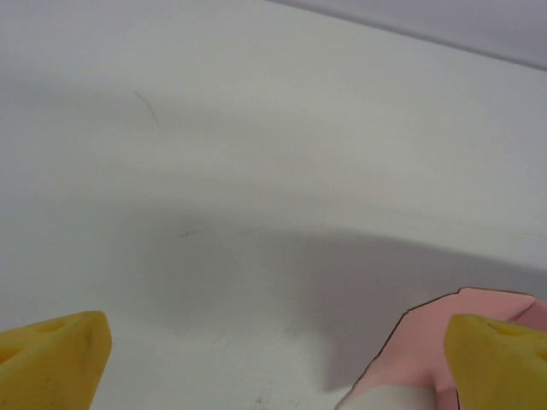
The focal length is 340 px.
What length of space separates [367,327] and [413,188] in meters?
0.140

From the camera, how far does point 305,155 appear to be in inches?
11.94

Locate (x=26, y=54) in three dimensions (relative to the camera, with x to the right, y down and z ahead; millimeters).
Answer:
(-219, -135, 297)

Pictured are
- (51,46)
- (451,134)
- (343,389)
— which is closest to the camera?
(343,389)

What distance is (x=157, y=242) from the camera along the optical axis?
0.777ft

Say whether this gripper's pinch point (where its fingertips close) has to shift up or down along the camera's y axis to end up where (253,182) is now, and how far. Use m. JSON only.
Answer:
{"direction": "up", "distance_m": 0.053}

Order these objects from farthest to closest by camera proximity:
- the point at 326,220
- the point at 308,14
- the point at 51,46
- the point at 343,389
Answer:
the point at 308,14 > the point at 51,46 > the point at 326,220 > the point at 343,389

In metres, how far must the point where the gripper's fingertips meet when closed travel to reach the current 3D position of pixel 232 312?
0.138

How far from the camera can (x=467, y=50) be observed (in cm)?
48.5

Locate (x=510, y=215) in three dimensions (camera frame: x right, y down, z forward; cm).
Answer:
(22.9, 1.0, 31.7)

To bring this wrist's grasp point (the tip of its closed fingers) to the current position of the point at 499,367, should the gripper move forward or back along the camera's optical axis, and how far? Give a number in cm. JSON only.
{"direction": "back", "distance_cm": 2.2}

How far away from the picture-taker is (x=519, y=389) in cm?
6.6

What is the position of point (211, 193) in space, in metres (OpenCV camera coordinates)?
(-0.047, -0.009, 0.265)

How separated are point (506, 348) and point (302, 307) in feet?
0.565

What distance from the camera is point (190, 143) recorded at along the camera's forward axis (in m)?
0.285

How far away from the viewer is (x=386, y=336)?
23.6 centimetres

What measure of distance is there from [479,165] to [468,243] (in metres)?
0.099

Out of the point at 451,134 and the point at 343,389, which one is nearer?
the point at 343,389

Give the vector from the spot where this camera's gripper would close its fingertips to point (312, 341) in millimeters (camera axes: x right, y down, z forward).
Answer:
(26, 57, 131)

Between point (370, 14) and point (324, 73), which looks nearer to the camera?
point (324, 73)

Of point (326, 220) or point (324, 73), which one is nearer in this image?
point (326, 220)

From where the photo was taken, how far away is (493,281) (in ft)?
0.905

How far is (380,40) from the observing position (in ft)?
1.372

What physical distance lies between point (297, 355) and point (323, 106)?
23.6 cm

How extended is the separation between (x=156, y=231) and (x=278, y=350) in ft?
0.384

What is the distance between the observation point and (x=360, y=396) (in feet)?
0.698

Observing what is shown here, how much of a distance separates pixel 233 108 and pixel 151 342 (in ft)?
0.687
